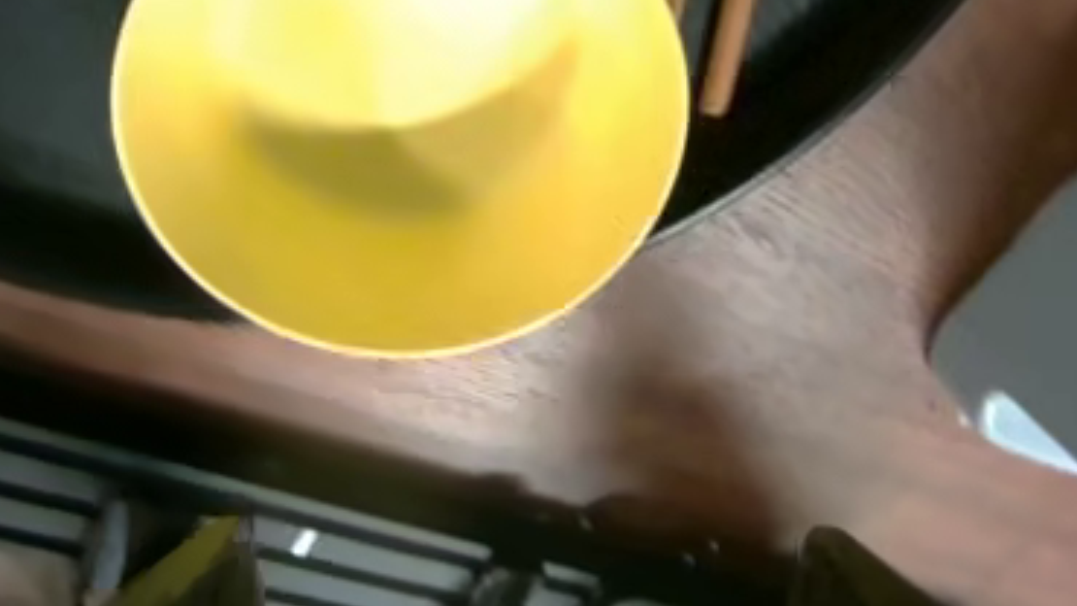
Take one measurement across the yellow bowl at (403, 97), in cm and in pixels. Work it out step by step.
True size: about 12.0 cm
Opposite edges: (112, 100), (688, 100)
Apparent size = 688 - 112 = 576 px
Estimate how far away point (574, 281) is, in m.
0.23
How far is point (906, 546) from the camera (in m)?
0.38
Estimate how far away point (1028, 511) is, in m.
0.38
